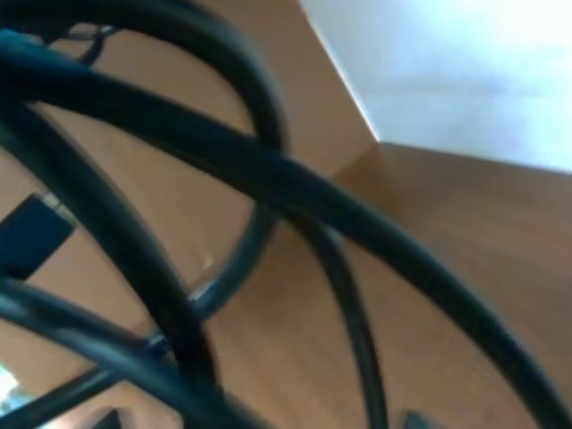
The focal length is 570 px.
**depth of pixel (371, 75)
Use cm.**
About 102.3 cm

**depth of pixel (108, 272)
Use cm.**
About 102.3 cm

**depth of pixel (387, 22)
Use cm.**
About 87.6 cm

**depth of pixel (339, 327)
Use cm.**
About 72.9 cm

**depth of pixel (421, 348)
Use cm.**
About 62.2 cm

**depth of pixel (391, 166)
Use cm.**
About 105.2 cm

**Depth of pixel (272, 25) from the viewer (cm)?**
About 105.9 cm

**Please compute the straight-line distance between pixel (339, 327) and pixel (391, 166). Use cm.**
About 41.4 cm

